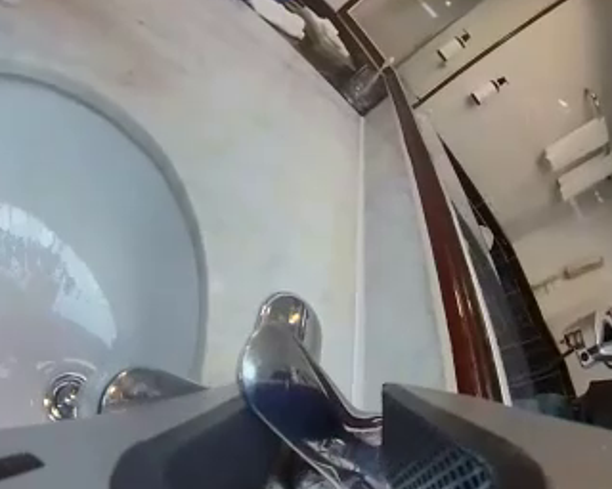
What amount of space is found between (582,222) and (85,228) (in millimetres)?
2002

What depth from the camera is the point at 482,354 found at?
188 mm

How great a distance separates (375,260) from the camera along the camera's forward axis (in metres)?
0.35

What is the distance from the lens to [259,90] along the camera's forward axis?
0.41m

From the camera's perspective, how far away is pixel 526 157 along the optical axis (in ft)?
3.83

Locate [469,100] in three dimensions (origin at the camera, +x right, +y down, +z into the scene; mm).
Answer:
(718, -646, 1081)

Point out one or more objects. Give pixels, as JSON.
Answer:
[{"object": "drain", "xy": [64, 400]}, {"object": "spout", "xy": [285, 382]}]

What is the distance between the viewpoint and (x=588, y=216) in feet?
3.93

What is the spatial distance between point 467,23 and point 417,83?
33.3cm

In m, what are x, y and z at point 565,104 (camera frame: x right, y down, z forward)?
(1.171, -0.646, 0.939)

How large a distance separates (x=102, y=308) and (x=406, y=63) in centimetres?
135.4

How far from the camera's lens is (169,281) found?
195mm

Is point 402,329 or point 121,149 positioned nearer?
point 121,149

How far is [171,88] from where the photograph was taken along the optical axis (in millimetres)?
279

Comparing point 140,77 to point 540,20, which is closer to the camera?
point 140,77

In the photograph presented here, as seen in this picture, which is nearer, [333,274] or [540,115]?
[333,274]

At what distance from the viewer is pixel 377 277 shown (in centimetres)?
33.2

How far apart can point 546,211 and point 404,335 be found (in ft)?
5.55
